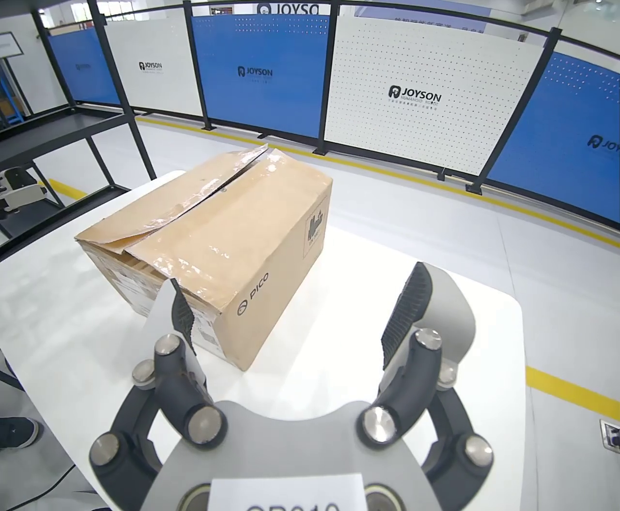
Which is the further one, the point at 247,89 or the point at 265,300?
the point at 247,89

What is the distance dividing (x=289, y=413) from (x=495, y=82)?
2.41m

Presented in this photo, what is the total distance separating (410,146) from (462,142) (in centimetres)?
41.5

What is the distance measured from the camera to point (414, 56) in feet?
5.31

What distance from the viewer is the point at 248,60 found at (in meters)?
2.00

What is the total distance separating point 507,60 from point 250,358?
7.908 feet

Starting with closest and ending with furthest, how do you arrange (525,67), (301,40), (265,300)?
(265,300) < (525,67) < (301,40)

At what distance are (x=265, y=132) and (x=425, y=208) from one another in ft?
5.87

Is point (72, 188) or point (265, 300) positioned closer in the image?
point (265, 300)

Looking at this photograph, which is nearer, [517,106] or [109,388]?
[109,388]

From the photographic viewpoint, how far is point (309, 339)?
0.39 metres

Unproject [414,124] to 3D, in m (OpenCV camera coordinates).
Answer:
(1.000, -1.189, 1.922)

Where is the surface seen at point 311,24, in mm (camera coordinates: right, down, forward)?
(103, -1872, 1685)

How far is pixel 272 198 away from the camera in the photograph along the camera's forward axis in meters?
0.35

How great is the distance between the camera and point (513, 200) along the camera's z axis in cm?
194.0

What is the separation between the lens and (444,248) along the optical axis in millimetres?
1466

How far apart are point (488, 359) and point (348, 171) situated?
6.440 feet

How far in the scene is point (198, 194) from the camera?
0.33 m

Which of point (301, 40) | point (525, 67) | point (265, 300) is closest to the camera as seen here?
point (265, 300)

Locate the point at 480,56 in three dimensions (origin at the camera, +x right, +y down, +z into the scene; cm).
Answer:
(128.4, -146.1, 145.2)

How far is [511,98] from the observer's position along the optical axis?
59.84 inches

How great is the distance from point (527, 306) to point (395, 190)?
46.03 inches

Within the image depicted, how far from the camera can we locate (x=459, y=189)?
199.2cm
